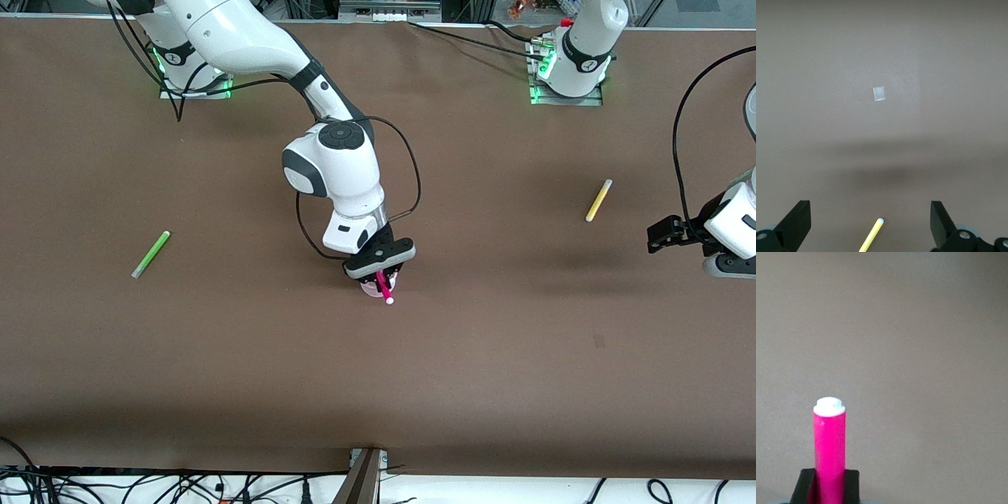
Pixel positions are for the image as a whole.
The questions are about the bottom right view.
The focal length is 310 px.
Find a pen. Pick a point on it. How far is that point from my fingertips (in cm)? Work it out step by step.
Where the fingertips would meet: pixel (831, 490), depth ≈ 16.4 cm
Pen: pixel (829, 456), depth ≈ 13.9 cm
Forward = object depth − fingertip depth = 13.9 − 16.4 = -2.5 cm
Right of the fingertips ≈ 0.1 cm
Down from the fingertips ≈ -2.4 cm
Straight-line distance = √(forward² + right² + down²) = √((-2.5)² + 0.1² + (-2.4)²) = 3.5 cm
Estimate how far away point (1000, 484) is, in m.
0.281
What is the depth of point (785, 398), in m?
0.313
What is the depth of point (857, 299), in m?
0.356
